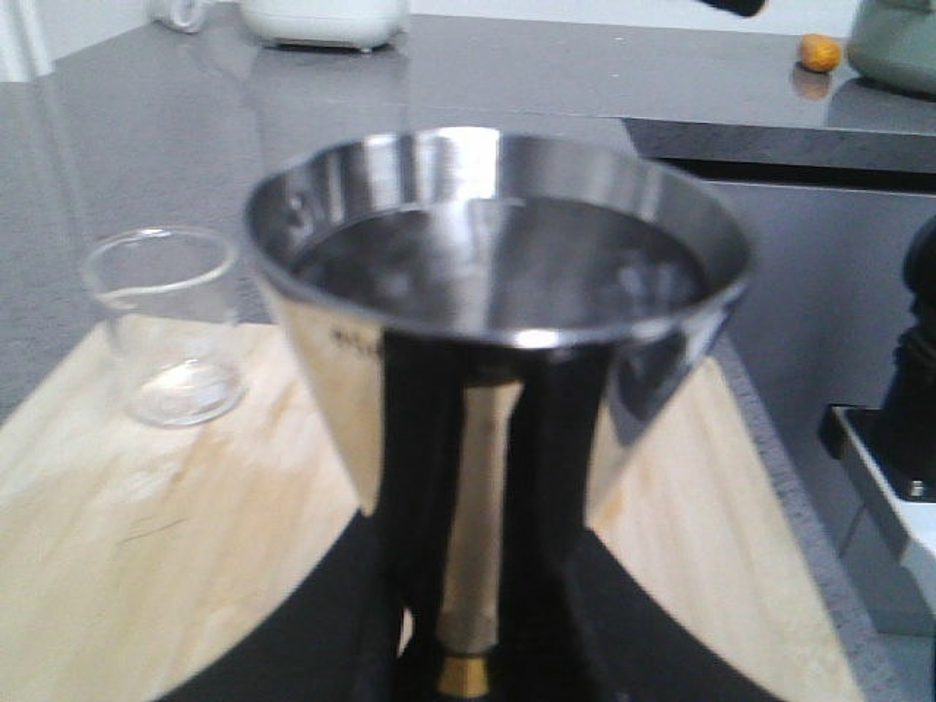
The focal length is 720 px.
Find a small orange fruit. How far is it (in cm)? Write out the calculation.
Position in the image: (821, 51)
Opposite edges: (820, 34), (820, 72)
Apparent size = 72 − 34 = 38 px
Real size ≈ 5.2 cm
Distance from the camera = focal length × real size / apparent size = 720 × 5.2 / 38 = 98.5 cm
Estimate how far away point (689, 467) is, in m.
0.261
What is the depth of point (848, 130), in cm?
72.8
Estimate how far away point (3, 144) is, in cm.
57.4
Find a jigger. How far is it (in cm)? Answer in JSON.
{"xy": [495, 300], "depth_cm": 10.0}
